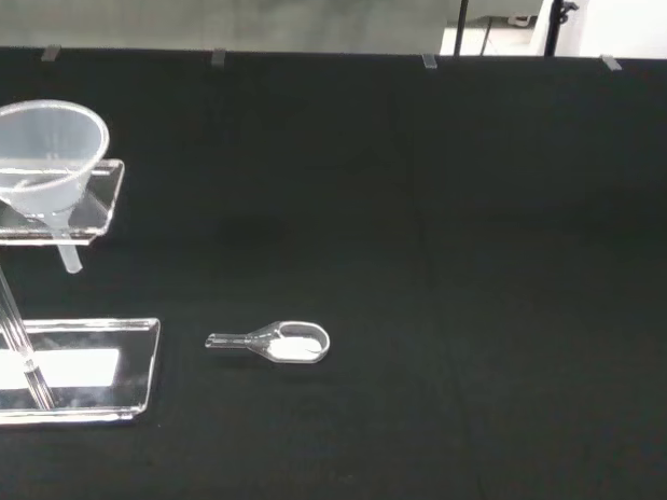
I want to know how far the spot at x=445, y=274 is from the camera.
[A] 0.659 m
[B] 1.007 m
[A] 0.659 m
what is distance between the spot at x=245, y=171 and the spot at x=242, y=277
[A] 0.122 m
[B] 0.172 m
[B] 0.172 m
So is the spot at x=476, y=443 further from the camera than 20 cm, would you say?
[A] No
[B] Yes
[B] Yes
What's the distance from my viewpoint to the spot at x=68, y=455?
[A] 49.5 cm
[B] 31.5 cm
[A] 49.5 cm
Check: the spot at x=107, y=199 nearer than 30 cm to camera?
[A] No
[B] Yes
[A] No
